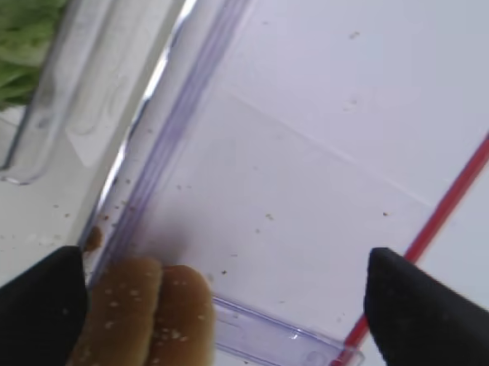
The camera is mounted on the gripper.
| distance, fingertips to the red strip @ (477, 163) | 18.7 cm. |
